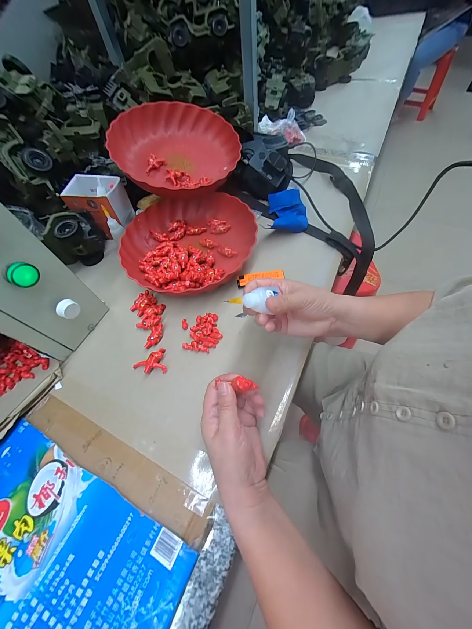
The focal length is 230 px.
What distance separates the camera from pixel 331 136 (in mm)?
695

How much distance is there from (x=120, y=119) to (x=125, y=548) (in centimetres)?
67.6

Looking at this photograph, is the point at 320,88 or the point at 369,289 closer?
the point at 369,289

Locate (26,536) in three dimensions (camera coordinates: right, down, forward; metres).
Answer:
(-0.227, 0.242, 0.251)

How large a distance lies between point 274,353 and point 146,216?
37.5 centimetres

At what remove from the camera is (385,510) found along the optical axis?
0.563 ft

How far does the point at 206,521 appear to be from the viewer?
0.250 m

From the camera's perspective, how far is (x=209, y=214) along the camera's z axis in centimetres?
47.5

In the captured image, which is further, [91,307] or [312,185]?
[312,185]

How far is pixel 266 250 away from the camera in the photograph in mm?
439

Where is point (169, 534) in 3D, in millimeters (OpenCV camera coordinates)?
(-70, 230, 241)

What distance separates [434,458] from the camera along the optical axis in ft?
0.538

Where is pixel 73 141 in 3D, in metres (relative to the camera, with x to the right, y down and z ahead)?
(-0.338, -0.360, 0.482)

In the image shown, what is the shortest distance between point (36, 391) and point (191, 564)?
289 mm

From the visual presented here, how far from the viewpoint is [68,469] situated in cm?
27.9

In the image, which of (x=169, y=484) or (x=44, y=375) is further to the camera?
(x=44, y=375)

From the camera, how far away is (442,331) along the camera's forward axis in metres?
0.217

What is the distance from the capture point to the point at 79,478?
0.896 ft

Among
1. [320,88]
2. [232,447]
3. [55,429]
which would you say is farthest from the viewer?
[320,88]

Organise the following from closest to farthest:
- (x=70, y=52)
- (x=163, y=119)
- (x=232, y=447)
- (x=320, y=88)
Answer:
(x=232, y=447) → (x=163, y=119) → (x=70, y=52) → (x=320, y=88)

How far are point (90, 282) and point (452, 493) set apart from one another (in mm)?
532

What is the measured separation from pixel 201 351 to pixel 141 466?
6.24 inches

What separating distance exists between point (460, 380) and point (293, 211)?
16.10 inches
